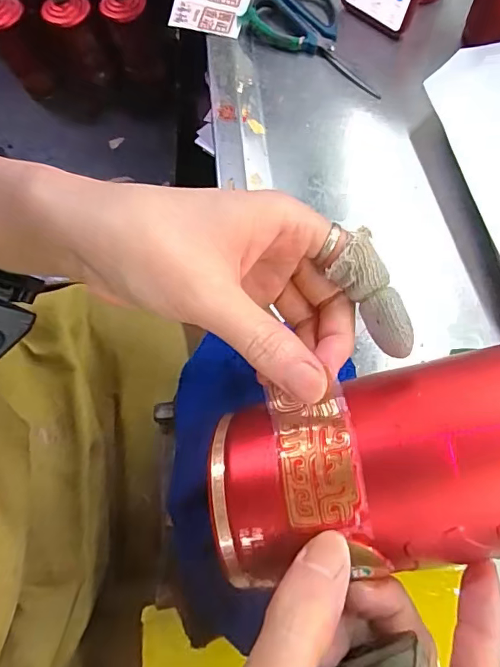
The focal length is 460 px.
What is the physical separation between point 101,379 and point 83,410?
0.04 meters

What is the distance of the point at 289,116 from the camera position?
0.40 m

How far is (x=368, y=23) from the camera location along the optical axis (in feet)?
1.41

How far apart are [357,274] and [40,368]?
11.75 inches

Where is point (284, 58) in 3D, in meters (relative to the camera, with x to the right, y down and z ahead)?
(0.034, -0.271, 0.419)

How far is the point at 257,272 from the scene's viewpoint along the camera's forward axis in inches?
8.69

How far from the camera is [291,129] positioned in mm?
395

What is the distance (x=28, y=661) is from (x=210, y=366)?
19.3cm

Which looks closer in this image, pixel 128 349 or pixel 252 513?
pixel 252 513

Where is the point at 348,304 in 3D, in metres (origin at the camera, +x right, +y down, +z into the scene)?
(0.047, -0.014, 0.212)

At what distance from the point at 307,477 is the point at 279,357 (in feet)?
0.16

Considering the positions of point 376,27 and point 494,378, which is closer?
point 494,378

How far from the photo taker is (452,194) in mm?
354

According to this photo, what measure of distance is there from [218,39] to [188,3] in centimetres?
5.4

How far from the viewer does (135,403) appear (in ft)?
1.29

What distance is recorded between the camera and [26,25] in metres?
0.84

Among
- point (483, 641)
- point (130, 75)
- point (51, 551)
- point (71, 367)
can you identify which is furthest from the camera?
point (130, 75)

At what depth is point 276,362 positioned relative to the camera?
0.18 meters

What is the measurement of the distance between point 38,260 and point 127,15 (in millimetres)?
750

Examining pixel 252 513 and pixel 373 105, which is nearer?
pixel 252 513

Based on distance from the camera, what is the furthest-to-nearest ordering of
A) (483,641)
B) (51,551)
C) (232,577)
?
1. (51,551)
2. (232,577)
3. (483,641)

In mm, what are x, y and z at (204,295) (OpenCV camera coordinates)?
(-16, -15, 176)

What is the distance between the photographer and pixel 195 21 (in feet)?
1.39
